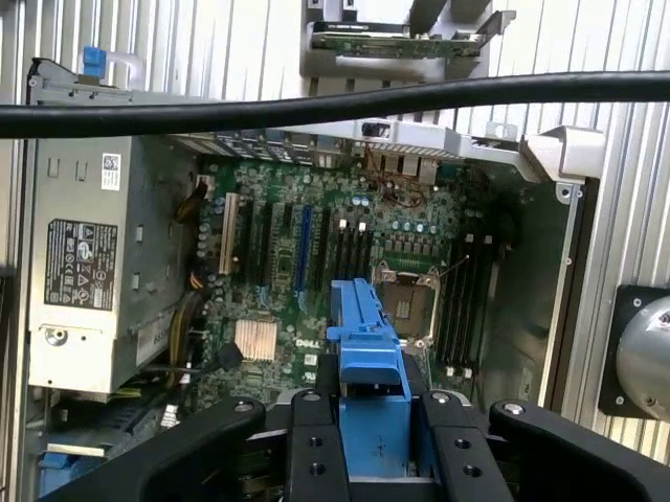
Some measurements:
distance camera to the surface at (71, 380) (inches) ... 12.2
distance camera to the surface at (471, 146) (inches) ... 12.2
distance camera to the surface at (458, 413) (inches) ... 4.0
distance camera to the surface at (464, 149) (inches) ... 12.2
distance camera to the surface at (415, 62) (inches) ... 17.6
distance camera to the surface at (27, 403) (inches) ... 12.5
